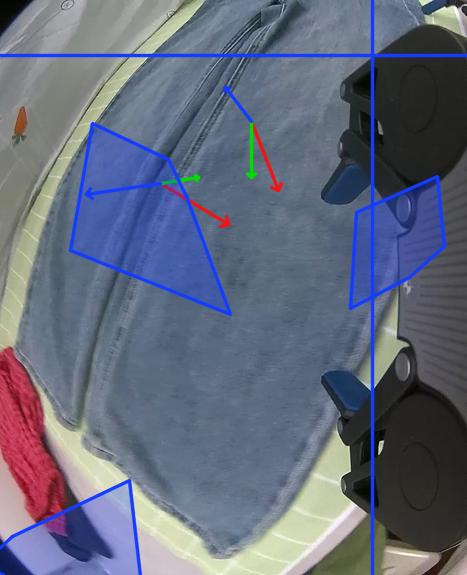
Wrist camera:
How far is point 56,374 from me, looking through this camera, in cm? 25.3 centimeters
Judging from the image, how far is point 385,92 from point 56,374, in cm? 38.7 centimeters
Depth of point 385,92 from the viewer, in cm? 5.7 centimeters
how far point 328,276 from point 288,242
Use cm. 3.9 centimeters
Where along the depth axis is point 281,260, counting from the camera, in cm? 19.5 centimeters
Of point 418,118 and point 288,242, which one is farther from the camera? Point 288,242
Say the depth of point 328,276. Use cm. 18.2 centimeters
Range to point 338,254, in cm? 18.2 centimeters
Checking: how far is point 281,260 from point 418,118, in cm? 15.1 centimeters
